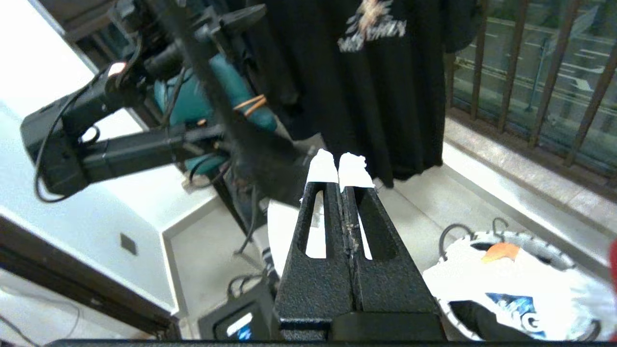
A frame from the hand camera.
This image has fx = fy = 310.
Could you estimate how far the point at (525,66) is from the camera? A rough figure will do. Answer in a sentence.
In this image, the depth of the point at (525,66) is roughly 103 centimeters.

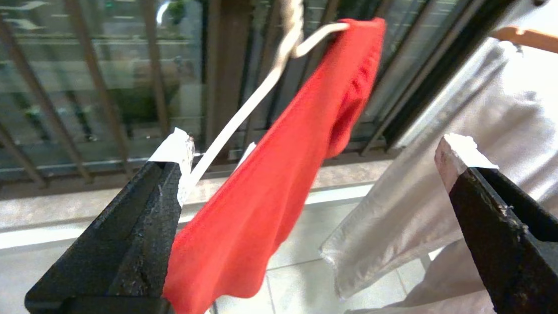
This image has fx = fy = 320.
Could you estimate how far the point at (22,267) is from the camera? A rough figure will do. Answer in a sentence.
In this image, the depth of the point at (22,267) is roughly 124 centimeters.

